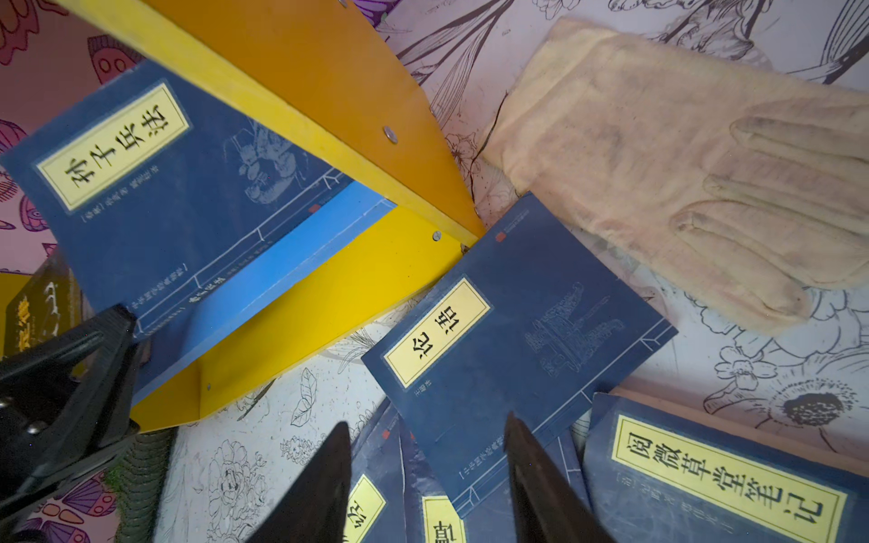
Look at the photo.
Question: Plotting raw top-origin pixel (x, y) centers on a standard y-up chart, which point sits nearer the chart's bottom, the beige fabric glove or the navy book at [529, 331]?
Answer: the beige fabric glove

Question: If y increases upward from the bottom of the image, is the y of the navy book minus the y of the beige fabric glove negative or positive?
Answer: negative

Question: An instruction says 'move ___ from the beige fabric glove to reach the navy book' in the camera's view. Which word would make it wrong, right or left?
Answer: right

Question: The beige fabric glove lands on which side, left or right, if the image is flipped top-to-bottom?
Answer: right

